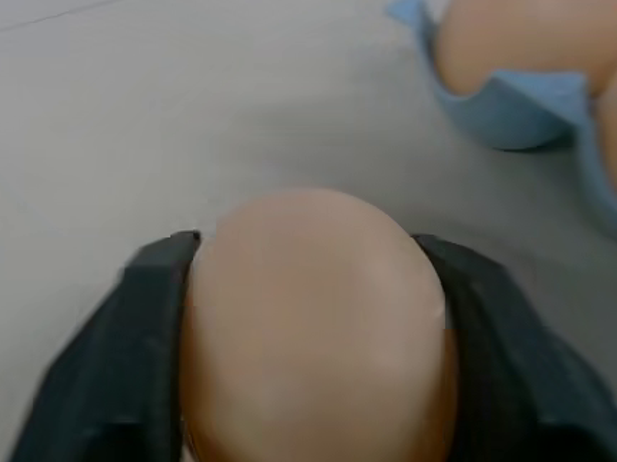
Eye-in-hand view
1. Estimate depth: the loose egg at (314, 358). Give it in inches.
2.7
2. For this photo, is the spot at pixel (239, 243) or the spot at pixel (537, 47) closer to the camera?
spot at pixel (239, 243)
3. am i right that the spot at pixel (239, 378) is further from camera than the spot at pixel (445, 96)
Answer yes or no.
no
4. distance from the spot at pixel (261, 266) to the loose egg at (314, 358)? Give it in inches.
0.6
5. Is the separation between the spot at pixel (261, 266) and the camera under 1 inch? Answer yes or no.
no
